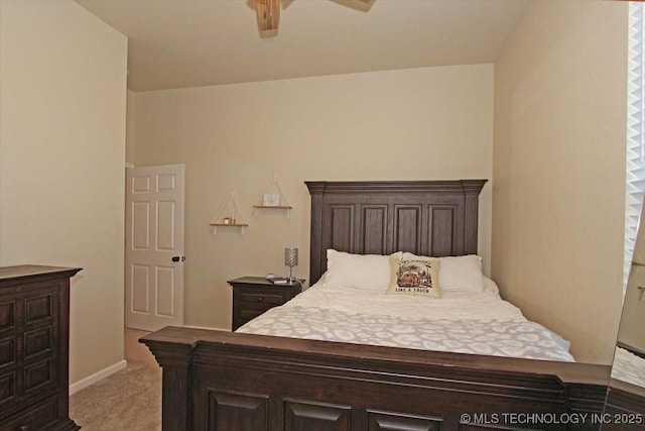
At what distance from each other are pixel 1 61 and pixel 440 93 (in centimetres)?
346

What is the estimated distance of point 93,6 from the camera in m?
2.65

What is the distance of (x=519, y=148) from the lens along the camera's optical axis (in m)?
2.69

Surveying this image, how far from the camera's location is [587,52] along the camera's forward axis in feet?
5.60

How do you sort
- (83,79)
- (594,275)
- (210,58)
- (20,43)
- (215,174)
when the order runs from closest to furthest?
(594,275)
(20,43)
(83,79)
(210,58)
(215,174)

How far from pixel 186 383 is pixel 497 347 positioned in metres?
1.29

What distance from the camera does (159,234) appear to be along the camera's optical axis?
4188 millimetres

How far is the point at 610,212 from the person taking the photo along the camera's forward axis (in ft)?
4.93

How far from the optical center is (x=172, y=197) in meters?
4.11

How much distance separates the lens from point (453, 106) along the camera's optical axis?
11.8 feet

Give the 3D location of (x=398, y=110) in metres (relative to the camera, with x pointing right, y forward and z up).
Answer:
(0.78, 3.71, 1.08)

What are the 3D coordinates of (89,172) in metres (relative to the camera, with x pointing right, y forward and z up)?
(-1.83, 2.82, 0.34)

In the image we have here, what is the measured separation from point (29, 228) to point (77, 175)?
0.53 metres

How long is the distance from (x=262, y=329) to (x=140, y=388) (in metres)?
1.65

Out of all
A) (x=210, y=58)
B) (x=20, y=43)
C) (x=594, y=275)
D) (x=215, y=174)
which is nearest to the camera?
(x=594, y=275)

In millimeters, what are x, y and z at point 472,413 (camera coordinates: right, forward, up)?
(466, 1124, -615)

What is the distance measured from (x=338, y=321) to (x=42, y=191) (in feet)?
7.13

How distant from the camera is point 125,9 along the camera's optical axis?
2.67 meters

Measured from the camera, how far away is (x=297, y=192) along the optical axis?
12.9 feet

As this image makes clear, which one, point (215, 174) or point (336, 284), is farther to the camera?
point (215, 174)

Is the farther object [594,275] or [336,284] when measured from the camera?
[336,284]

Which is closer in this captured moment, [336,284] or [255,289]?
[336,284]

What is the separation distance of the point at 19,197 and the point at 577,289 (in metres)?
3.27
